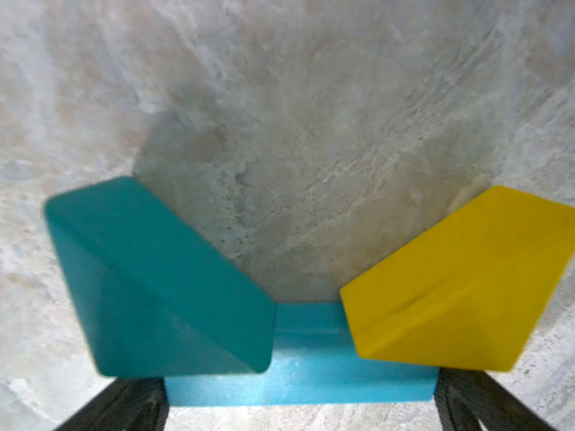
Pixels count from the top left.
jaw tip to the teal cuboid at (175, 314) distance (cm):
5.5
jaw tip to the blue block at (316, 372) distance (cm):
1.6
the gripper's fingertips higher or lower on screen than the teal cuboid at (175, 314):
lower
